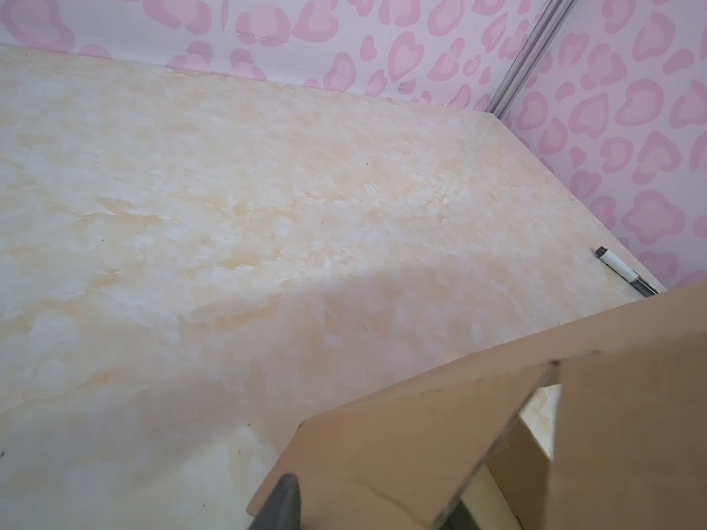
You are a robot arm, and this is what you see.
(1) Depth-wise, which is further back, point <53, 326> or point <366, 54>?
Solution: point <366, 54>
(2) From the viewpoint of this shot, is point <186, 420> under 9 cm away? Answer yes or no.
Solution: no
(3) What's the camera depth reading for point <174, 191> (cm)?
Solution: 33.6
